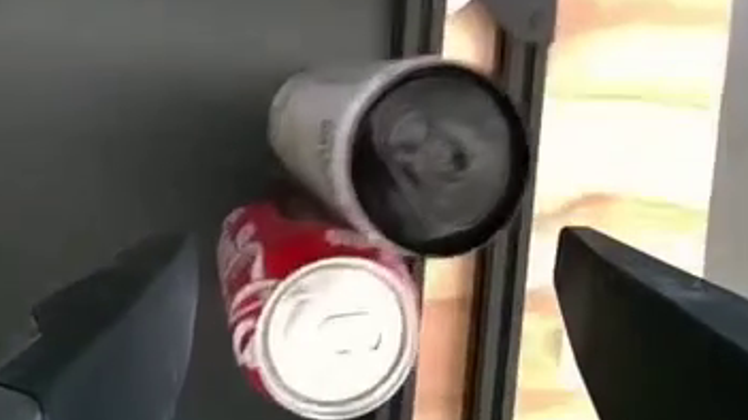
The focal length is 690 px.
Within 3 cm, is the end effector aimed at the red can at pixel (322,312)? no
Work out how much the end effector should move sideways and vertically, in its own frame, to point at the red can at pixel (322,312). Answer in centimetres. 0.7 cm to the left; 7.2 cm down.
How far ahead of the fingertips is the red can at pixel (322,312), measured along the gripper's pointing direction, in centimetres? Approx. 9.2 cm.
